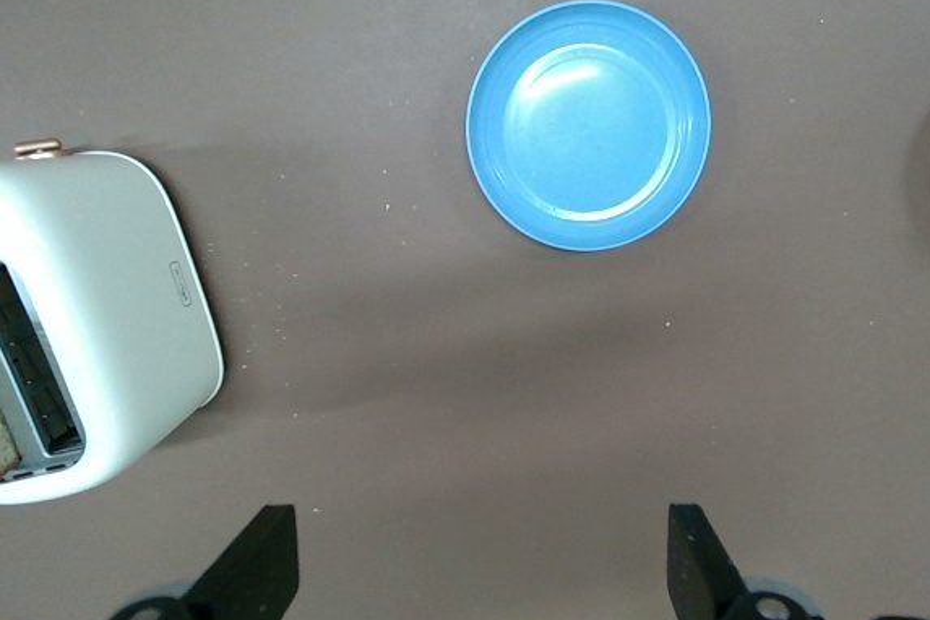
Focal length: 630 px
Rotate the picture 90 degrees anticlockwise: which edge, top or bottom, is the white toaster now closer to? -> bottom
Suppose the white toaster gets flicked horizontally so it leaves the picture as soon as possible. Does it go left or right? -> left
